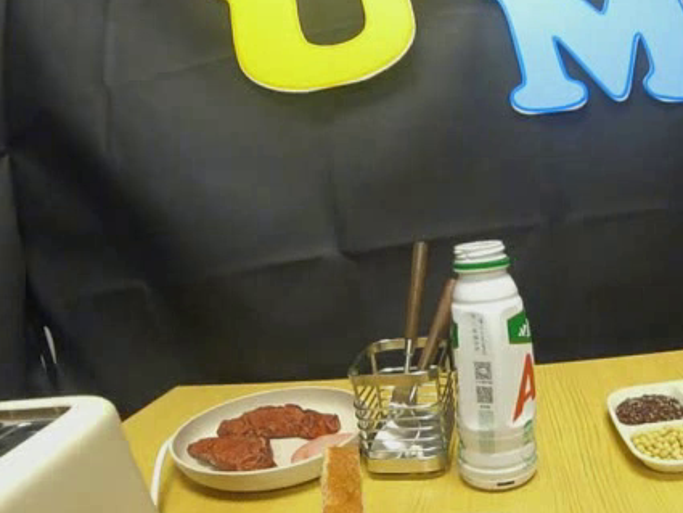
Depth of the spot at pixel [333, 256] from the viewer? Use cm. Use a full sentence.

The spot at pixel [333, 256] appears at a camera distance of 75.5 cm.

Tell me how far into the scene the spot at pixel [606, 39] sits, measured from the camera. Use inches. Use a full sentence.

The estimated depth of the spot at pixel [606, 39] from the camera is 25.2 in.

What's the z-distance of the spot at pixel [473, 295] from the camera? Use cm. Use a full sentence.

Seen from the camera, the spot at pixel [473, 295] lies at a depth of 35.4 cm.

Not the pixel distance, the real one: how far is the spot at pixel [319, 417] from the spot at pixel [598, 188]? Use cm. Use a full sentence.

Taking depth into account, the spot at pixel [319, 417] and the spot at pixel [598, 188] are 51.9 cm apart.

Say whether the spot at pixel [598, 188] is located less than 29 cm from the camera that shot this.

No.

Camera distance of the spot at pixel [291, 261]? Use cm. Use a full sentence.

The depth of the spot at pixel [291, 261] is 76.7 cm.

